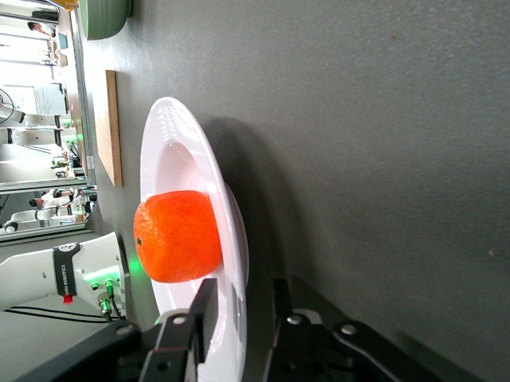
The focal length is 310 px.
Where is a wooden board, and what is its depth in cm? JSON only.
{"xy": [105, 87], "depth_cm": 60.5}
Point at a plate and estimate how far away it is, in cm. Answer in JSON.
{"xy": [178, 161], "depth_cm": 25.3}
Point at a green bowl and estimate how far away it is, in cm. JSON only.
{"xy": [103, 16], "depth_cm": 38.7}
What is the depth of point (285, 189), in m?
0.163
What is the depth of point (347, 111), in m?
0.123
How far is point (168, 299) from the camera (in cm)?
29.2
